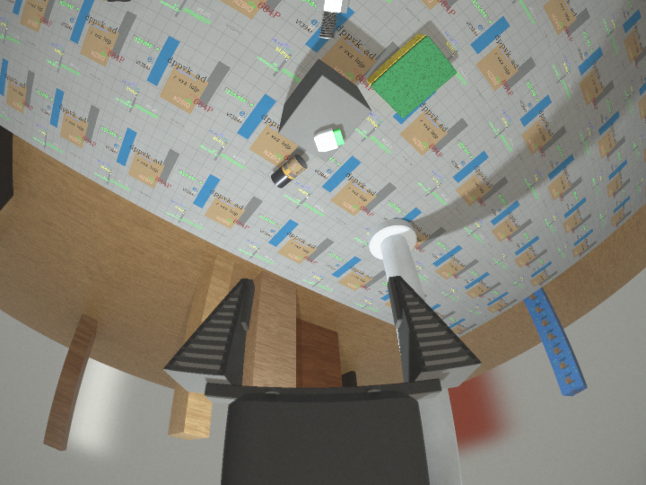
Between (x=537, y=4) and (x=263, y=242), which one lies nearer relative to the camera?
(x=537, y=4)

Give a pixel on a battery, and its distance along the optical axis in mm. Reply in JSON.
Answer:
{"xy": [289, 171], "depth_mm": 407}

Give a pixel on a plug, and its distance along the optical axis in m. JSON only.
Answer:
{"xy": [328, 139], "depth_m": 0.287}

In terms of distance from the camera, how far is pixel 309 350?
204.9 cm

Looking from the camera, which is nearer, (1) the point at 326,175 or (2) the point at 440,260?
(1) the point at 326,175

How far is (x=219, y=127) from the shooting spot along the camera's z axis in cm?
37.6

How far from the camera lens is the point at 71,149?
359 mm

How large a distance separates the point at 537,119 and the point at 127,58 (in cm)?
62.2

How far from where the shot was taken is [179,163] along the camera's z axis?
0.410 meters

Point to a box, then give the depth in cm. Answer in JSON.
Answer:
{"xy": [322, 109], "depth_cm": 27.4}

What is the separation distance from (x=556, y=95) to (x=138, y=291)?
242.1cm

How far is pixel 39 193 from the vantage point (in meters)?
1.213

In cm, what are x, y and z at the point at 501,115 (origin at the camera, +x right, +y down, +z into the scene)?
(27.4, -19.5, 37.1)

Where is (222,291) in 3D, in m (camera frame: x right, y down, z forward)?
(-0.540, 0.262, 1.513)

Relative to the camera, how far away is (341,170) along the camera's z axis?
17.29 inches

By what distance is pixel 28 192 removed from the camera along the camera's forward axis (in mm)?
1192

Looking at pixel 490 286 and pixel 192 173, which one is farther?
pixel 490 286

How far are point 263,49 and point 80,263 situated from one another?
220.8 cm

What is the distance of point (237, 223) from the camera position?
0.502m

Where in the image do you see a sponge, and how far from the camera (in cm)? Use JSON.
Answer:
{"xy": [412, 74], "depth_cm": 30.6}

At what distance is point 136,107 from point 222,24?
171 millimetres

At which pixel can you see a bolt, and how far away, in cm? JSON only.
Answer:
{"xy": [330, 14], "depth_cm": 26.3}
